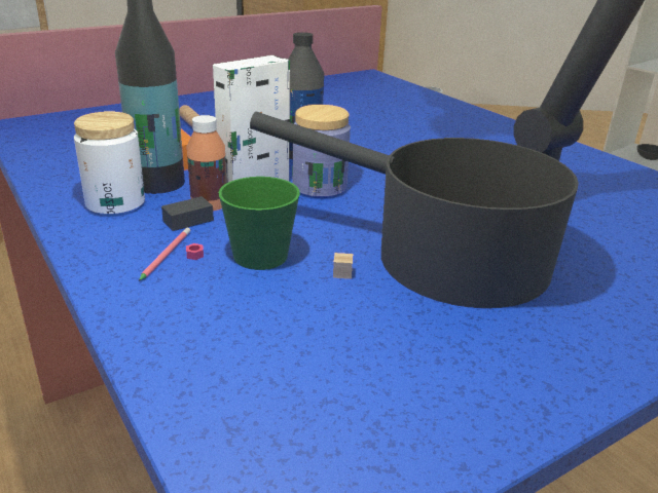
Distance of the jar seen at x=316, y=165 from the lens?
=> ~0.840 metres
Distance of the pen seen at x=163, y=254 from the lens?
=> ~0.706 metres
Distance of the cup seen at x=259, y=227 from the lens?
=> ~0.660 metres
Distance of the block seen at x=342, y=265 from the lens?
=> ~0.681 metres
